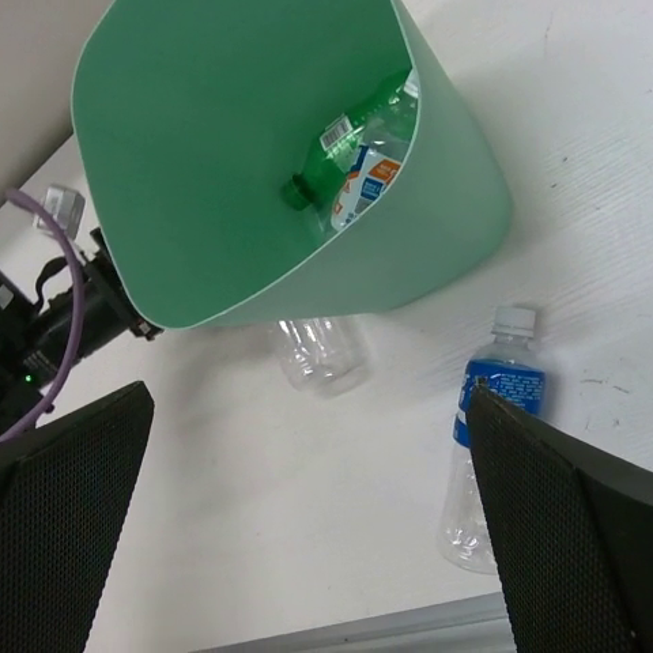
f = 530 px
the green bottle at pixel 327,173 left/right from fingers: 2 millimeters right
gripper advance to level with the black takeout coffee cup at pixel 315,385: Not visible
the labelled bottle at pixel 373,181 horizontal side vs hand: Right
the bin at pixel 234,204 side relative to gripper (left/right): Left
